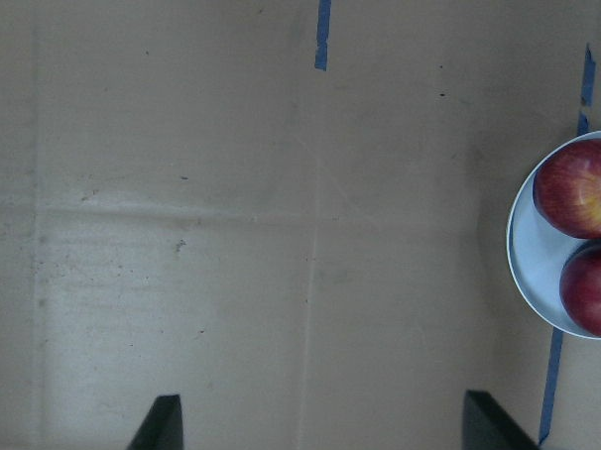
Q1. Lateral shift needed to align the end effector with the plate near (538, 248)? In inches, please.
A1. 8 inches to the right

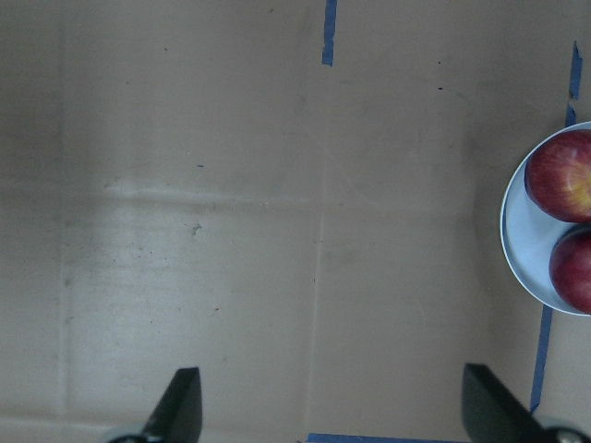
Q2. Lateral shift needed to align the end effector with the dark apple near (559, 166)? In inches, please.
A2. 8 inches to the right

